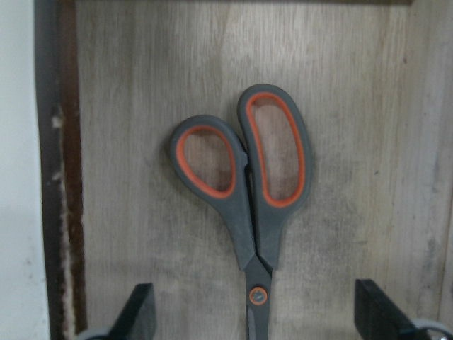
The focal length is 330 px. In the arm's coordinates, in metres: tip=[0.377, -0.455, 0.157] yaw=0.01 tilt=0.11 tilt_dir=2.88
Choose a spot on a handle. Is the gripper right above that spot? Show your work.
Handle: at (272, 212)
Spot straight below the gripper: (255, 265)
Offset right in the image ~ 0.011 m
Offset up in the image ~ 0.032 m
Image right, in the arm's axes = (cos(yaw), sin(yaw)) = (cos(0.01), sin(0.01)) = (1.000, 0.010)
Image up, in the arm's axes = (-sin(yaw), cos(yaw)) = (-0.010, 1.000)
Move = offset right * image right + offset up * image up = 0.011 * (1.000, 0.010) + 0.032 * (-0.010, 1.000) = (0.011, 0.032) m
New position = tip + move = (0.377, -0.455) + (0.011, 0.032) = (0.388, -0.423) m
Length of the move = sqrt(0.011**2 + 0.032**2) = 0.034 m
Lined up (within 0.02 m)? 0.034 >= 0.02, so no
